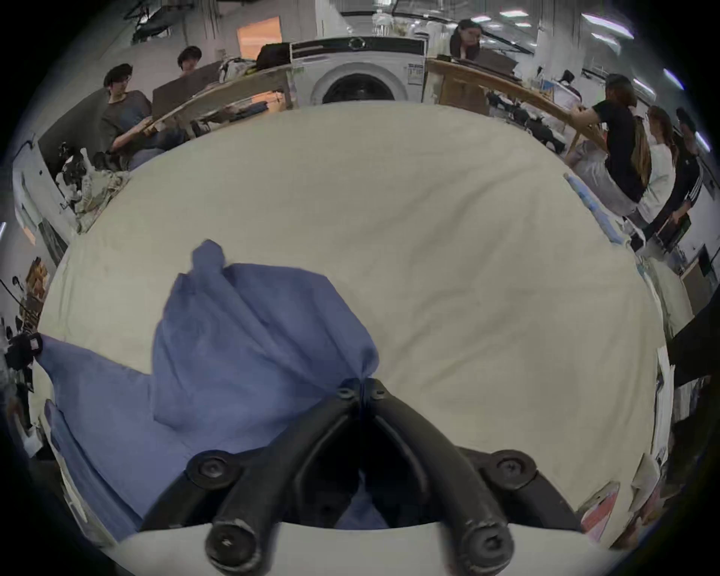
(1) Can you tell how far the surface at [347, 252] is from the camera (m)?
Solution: 0.17
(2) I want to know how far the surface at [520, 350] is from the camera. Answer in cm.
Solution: 12
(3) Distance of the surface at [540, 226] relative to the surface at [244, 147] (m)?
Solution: 0.51
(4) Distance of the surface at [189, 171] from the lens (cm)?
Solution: 31
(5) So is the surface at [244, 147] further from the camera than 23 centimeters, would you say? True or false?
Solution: True.
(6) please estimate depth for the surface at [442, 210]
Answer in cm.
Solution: 19
